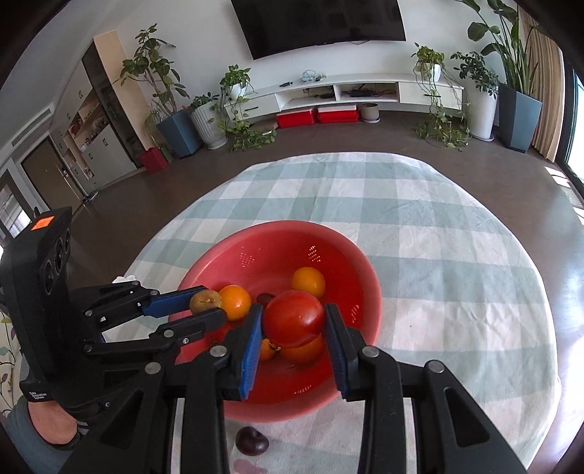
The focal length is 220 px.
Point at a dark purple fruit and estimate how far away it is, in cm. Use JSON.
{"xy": [250, 441], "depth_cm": 13.8}
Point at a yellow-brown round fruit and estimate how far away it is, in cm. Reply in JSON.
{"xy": [205, 300], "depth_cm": 16.5}
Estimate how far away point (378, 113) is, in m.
1.701
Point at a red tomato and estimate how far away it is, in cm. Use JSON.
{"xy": [292, 318], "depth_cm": 10.6}
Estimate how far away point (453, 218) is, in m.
0.252
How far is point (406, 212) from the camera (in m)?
0.280
